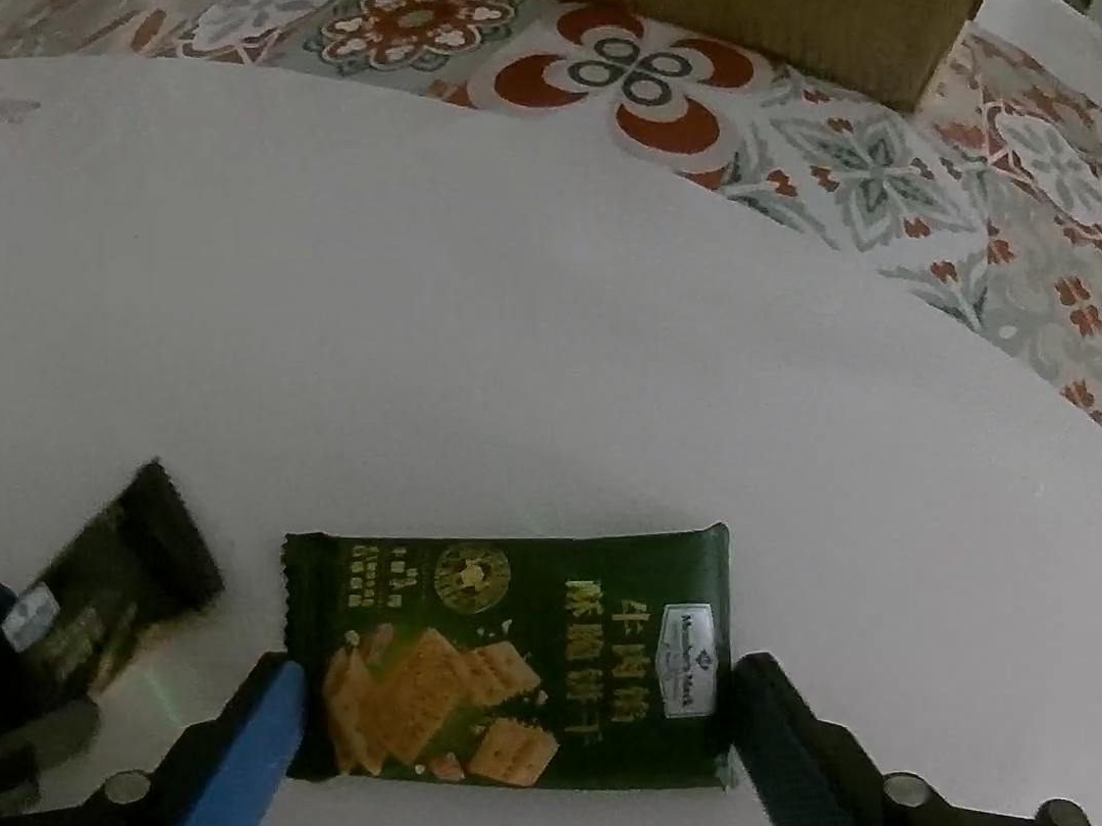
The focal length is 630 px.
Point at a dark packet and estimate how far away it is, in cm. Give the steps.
Pixel: (521, 663)
Opposite edges: (505, 539), (511, 785)
Apparent span = sqrt((511 - 505)^2 + (785 - 539)^2) = 246 px
Real span ≈ 4.4 cm
Distance = focal length * real span / apparent span = 630 * 4.4 / 246 = 11.3 cm
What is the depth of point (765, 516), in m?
0.127
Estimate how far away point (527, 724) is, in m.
0.103
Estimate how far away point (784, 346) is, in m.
0.141
